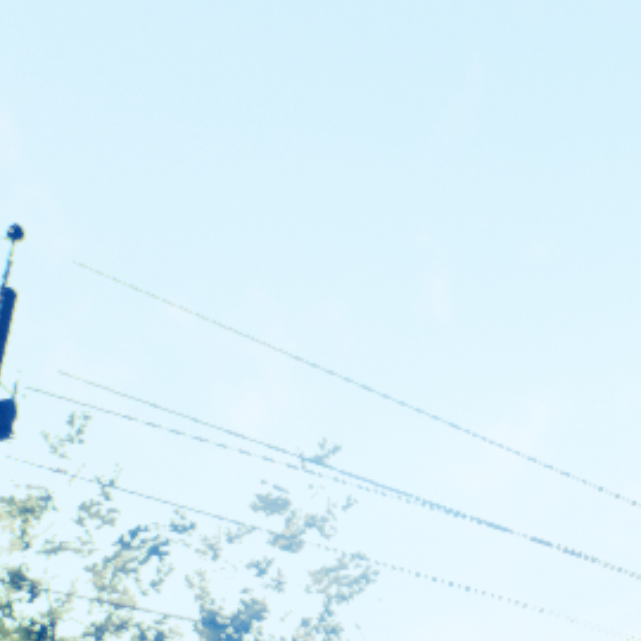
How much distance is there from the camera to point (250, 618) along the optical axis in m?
20.6

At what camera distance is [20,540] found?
20763 mm

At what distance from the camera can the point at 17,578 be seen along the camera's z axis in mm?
20794

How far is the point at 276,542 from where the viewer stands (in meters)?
21.8

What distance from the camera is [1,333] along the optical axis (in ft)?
29.0

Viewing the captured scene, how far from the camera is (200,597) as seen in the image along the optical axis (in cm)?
2309

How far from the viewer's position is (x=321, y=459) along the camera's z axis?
22656 mm
